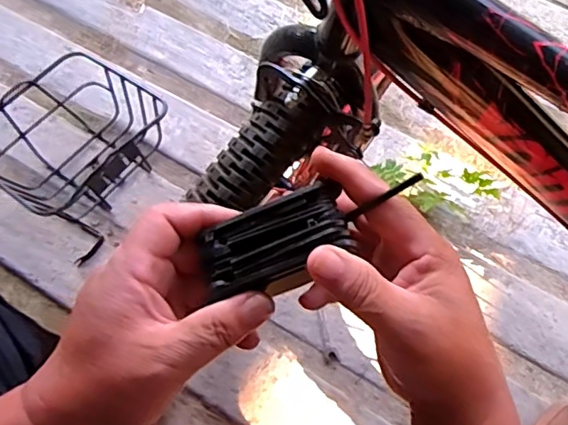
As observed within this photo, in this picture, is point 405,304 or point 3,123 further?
point 3,123

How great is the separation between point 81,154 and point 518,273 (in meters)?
0.829

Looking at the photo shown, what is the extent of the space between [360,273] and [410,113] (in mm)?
808

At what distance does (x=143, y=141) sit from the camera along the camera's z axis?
1078 mm

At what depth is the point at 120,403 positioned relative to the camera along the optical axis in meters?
0.290

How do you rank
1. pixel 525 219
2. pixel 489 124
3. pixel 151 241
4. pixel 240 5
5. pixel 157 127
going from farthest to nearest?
pixel 240 5, pixel 157 127, pixel 525 219, pixel 489 124, pixel 151 241

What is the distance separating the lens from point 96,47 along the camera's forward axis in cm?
120.5

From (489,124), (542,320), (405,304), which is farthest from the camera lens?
(542,320)

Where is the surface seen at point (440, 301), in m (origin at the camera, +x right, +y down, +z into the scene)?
(0.080, 0.046, 0.271)

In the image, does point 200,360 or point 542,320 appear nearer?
point 200,360

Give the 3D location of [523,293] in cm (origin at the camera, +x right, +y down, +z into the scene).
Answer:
(38.7, 13.1, 83.6)

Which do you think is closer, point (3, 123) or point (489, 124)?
point (489, 124)

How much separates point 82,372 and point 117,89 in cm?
89.1

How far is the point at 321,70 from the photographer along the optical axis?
459 millimetres

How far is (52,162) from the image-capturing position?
1093 millimetres

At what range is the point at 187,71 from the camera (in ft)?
3.804

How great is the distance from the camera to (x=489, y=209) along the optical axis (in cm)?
92.3

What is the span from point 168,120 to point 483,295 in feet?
2.178

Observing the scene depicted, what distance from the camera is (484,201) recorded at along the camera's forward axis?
36.36 inches

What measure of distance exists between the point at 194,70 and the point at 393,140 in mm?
444

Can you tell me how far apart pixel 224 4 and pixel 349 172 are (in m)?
1.034

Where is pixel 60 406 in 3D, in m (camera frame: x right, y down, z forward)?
(-0.105, 0.093, 0.291)

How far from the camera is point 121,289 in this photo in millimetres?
299
